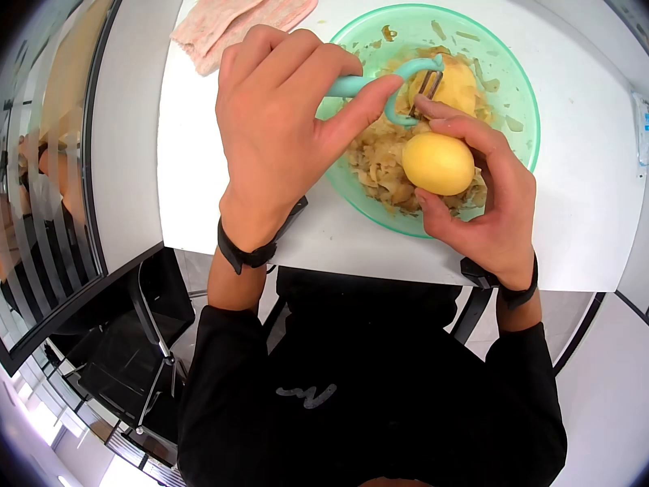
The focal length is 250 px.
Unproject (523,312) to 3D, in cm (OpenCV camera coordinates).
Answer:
(26.2, 9.3, 24.2)

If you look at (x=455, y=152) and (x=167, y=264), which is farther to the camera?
(x=167, y=264)

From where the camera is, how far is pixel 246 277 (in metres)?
0.28

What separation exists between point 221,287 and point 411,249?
0.811ft

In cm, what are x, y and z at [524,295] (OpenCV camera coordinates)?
(21.4, 5.7, 19.9)

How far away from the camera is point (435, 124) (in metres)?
0.14

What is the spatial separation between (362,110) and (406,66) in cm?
4.7

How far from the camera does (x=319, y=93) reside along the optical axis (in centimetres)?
11.9

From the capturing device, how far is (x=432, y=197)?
0.16 m

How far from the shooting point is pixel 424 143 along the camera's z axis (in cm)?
14.7

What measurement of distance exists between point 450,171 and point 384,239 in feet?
0.55

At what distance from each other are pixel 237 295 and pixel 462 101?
0.33 metres

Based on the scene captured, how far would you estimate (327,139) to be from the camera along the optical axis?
14.7 centimetres

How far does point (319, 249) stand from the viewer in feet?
1.04

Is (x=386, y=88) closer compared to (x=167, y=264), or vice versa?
(x=386, y=88)

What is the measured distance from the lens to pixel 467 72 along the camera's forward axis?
0.571 feet

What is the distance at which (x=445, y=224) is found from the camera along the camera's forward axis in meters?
0.16

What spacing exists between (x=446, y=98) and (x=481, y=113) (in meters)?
0.09

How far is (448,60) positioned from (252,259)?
0.28 meters

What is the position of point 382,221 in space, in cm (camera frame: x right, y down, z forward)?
(5.2, -2.0, 21.7)
